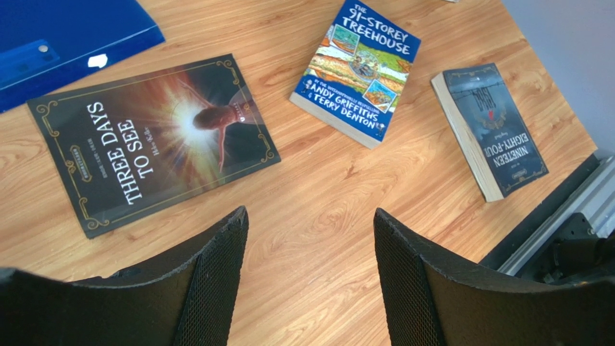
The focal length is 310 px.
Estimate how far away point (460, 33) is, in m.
0.556
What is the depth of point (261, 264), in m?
0.345
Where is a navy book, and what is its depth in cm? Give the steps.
Position in the image: (490, 129)
Opposite edges: (459, 69), (518, 188)
Size in the image = √((518 − 459)² + (188 − 69)²) = 133 px
True size ≈ 20.7 cm
Depth = focal length × true size ÷ size in the image = 310 × 20.7 ÷ 133 = 48.2 cm
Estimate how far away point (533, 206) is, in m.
0.505
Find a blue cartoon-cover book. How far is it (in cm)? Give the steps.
Position in the image: (351, 83)
Opposite edges: (320, 44), (402, 90)
Size in the image = √((402 − 320)² + (90 − 44)²) = 94 px
True size ≈ 13.0 cm
Depth = focal length × true size ÷ size in the image = 310 × 13.0 ÷ 94 = 42.9 cm
